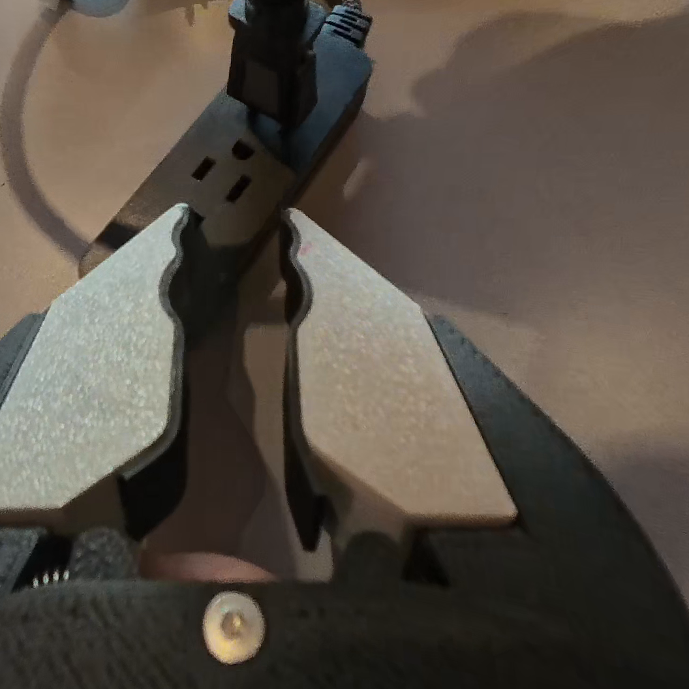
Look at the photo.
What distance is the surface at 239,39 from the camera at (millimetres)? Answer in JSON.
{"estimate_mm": 122}

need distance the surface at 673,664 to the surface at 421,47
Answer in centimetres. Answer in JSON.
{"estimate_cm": 20.4}

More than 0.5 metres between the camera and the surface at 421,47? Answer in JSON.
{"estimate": false}

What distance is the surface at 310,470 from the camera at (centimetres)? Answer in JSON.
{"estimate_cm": 7.5}

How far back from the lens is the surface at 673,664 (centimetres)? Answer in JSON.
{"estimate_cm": 6.4}

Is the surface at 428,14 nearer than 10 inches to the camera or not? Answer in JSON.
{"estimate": true}

